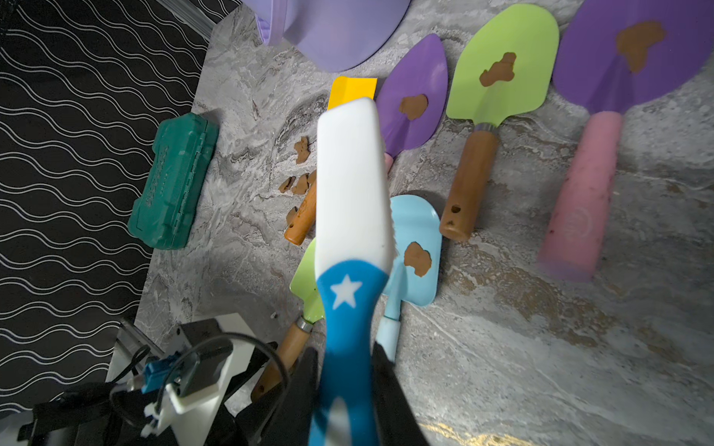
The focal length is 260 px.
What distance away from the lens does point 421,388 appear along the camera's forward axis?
0.208 meters

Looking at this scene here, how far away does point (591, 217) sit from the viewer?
14.7 centimetres

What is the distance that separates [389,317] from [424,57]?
0.229 m

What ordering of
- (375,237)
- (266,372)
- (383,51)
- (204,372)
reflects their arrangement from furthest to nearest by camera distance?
(383,51) > (266,372) > (204,372) > (375,237)

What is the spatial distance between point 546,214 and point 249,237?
34.6cm

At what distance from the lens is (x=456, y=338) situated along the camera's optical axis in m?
0.201

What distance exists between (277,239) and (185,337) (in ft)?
0.580

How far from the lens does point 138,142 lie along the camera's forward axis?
0.569 m

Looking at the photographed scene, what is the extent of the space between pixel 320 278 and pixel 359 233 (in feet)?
0.075

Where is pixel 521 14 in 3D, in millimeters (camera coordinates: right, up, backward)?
(136, 161, -216)

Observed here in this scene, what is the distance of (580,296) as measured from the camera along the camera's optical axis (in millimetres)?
169

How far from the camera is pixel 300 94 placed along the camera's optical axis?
37.2cm

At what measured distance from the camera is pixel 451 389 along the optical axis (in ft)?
0.646

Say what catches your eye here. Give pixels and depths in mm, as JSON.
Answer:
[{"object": "blue-and-white brush", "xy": [352, 170], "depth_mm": 116}]

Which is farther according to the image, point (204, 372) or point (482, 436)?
point (482, 436)

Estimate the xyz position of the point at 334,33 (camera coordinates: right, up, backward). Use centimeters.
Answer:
(-2.5, 18.6, -26.4)

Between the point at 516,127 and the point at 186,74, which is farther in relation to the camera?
the point at 186,74

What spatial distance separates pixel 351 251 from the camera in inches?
4.02
